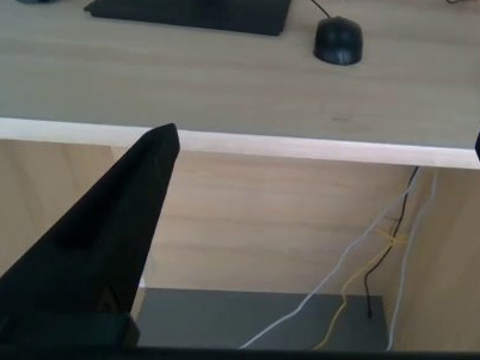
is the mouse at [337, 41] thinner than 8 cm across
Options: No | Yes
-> Yes
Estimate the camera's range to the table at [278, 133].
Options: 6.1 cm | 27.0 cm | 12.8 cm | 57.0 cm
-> 27.0 cm
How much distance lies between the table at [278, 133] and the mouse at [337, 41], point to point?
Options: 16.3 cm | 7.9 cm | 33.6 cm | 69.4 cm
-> 16.3 cm
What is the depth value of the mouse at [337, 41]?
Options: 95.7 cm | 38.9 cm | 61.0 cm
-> 38.9 cm
